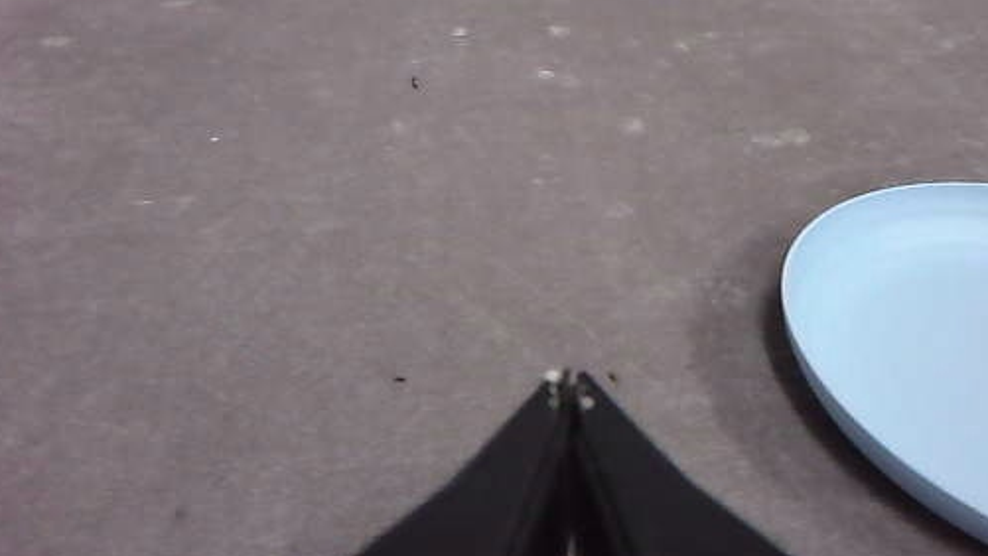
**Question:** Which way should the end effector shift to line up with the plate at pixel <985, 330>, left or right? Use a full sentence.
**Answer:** The plate at pixel <985, 330> lies to the gripper's right.

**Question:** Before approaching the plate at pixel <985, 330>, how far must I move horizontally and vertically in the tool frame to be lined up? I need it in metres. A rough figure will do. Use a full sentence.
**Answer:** Aligning the claw with the plate at pixel <985, 330> in the gripper frame takes 0.15 m right and 0.08 m down.

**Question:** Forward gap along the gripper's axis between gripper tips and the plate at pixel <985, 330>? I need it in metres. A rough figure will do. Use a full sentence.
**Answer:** Projected onto the approach axis, the distance from the fingertips to the plate at pixel <985, 330> comes to 0.18 m.

